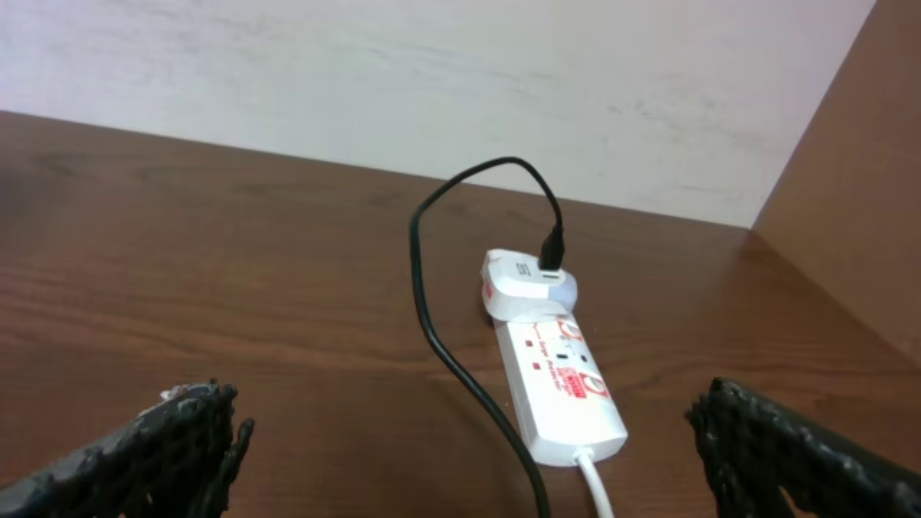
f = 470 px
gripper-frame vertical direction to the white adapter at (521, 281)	down
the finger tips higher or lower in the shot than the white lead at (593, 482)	higher
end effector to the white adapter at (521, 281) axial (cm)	24
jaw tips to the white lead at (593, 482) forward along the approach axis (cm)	10
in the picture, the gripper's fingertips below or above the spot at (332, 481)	above
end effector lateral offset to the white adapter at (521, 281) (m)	right: 0.05
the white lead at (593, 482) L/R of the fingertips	right
